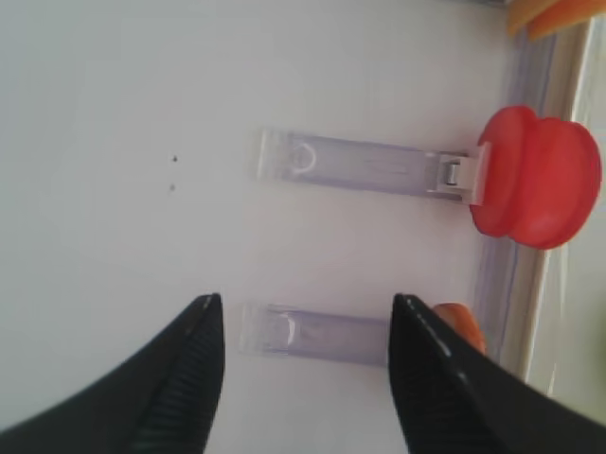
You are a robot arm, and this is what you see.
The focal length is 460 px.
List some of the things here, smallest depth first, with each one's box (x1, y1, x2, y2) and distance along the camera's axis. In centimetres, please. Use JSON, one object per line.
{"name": "red plastic knob", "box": [471, 106, 601, 249], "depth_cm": 26.5}
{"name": "clear plastic strip", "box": [258, 129, 490, 203], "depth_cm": 29.3}
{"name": "clear plastic strip", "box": [240, 305, 389, 367], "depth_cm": 34.2}

